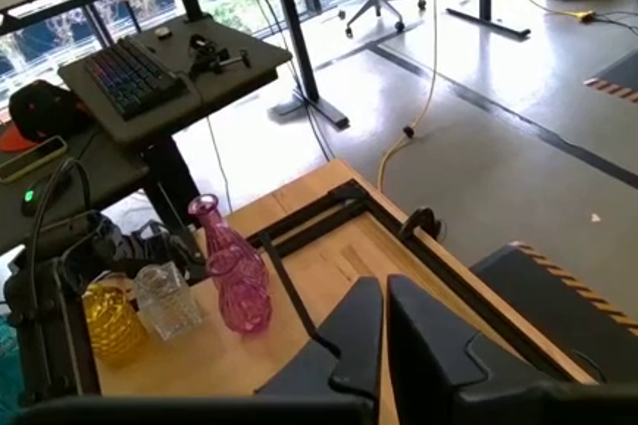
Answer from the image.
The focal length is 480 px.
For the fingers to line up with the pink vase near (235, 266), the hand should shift 117 mm left.
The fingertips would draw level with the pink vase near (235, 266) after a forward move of 357 mm.
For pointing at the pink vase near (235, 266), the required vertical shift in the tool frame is down.
